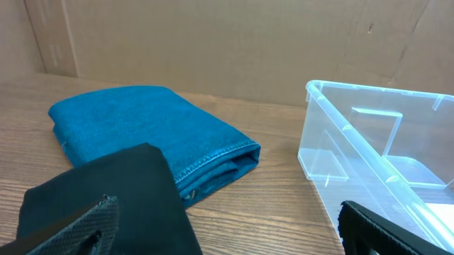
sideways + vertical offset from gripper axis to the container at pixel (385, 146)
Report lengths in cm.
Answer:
right by 29.4 cm and down by 14.6 cm
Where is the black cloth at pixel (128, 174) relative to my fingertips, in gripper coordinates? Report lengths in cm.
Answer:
left by 9.7 cm, down by 6.8 cm and forward by 11.1 cm
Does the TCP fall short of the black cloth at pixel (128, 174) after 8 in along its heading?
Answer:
no
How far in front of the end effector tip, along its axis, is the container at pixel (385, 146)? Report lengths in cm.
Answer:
about 29.8 cm
